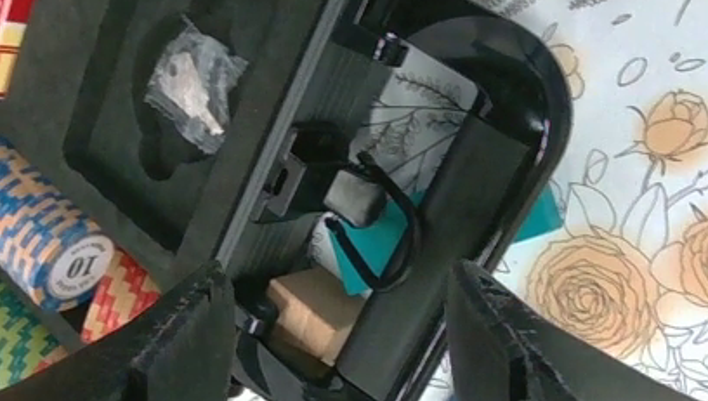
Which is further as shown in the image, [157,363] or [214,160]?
[214,160]

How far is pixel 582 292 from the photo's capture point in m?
0.228

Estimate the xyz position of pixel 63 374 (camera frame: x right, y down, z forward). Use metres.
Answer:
(-0.035, 0.021, 0.091)

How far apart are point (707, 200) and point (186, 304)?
0.505 ft

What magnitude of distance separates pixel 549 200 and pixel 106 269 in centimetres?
14.8

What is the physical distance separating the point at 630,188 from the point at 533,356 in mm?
138

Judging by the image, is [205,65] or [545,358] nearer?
[545,358]

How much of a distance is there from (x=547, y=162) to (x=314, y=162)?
67 mm

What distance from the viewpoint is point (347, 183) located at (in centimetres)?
23.4

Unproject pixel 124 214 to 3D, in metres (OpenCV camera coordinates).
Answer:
(-0.079, 0.005, 0.256)

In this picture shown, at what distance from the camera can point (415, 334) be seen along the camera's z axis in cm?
21.4

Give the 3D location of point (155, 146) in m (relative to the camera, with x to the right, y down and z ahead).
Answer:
(-0.071, -0.019, 0.268)

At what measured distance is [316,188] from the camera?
0.744 ft

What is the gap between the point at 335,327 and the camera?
238mm

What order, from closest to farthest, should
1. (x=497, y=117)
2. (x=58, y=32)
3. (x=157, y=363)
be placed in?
(x=157, y=363)
(x=497, y=117)
(x=58, y=32)

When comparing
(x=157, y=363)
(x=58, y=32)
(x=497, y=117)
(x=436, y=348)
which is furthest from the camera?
(x=58, y=32)

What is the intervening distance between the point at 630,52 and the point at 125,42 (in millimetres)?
166

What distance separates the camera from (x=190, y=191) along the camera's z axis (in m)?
0.253

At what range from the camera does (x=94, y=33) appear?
256 millimetres

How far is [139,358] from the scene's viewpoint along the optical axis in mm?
95

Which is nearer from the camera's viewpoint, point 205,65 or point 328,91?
point 328,91

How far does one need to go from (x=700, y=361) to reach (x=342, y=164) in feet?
0.384

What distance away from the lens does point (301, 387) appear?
23.3 centimetres
